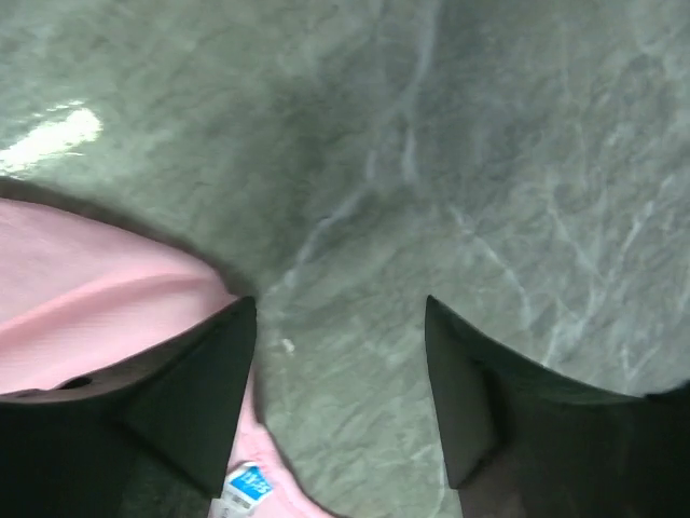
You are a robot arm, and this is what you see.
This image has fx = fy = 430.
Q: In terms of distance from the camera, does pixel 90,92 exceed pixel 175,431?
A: yes
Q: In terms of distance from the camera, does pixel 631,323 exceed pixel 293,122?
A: yes
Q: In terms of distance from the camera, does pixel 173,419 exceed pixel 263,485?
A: no
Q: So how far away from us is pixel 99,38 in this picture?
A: 12.4 centimeters
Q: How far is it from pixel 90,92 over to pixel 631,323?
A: 27.7 centimeters
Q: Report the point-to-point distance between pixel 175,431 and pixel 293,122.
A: 10.4 centimeters
